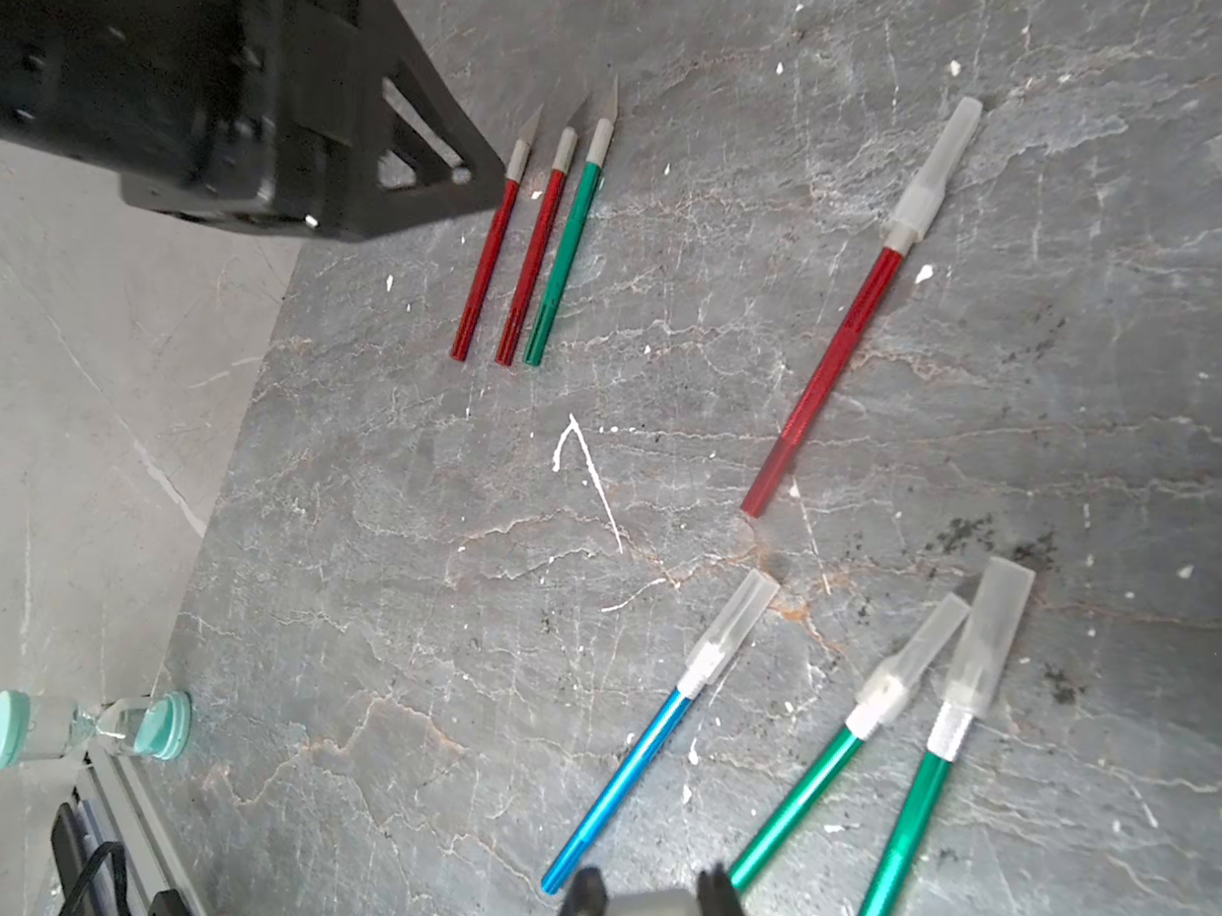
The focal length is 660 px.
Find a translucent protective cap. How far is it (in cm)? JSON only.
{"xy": [886, 691], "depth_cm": 18.8}
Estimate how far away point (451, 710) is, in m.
0.31
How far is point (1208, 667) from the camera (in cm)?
15.9
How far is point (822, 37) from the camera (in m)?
0.26
